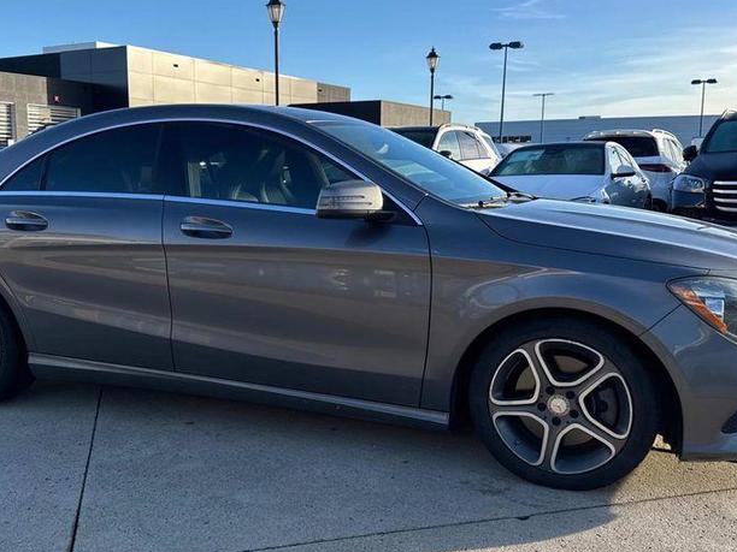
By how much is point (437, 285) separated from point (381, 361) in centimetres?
43

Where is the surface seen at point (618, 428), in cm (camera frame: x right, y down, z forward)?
(103, 63, 319)

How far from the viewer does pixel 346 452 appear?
12.2 feet

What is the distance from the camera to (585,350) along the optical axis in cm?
317

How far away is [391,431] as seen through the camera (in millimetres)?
4002

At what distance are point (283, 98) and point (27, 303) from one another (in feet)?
125

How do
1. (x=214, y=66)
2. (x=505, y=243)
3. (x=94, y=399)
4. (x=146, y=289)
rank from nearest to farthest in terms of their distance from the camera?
(x=505, y=243), (x=146, y=289), (x=94, y=399), (x=214, y=66)

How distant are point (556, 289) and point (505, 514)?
36.9 inches

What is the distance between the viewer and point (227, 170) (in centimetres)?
380

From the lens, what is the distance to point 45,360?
4146 millimetres

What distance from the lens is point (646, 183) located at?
11.7 metres

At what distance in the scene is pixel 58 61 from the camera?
3382cm

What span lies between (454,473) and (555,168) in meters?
8.00

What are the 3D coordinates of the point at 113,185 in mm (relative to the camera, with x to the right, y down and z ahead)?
(-1346, -477, 4002)

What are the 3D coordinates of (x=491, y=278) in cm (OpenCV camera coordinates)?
(52, 1, 322)

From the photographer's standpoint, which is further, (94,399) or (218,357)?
(94,399)

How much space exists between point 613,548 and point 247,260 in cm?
198

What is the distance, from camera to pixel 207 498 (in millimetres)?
3241

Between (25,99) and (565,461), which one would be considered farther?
(25,99)

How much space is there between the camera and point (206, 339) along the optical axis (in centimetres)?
373

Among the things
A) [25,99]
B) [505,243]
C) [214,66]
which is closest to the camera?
[505,243]

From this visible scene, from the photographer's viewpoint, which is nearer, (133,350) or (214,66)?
(133,350)

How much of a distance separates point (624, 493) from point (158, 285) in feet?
7.78
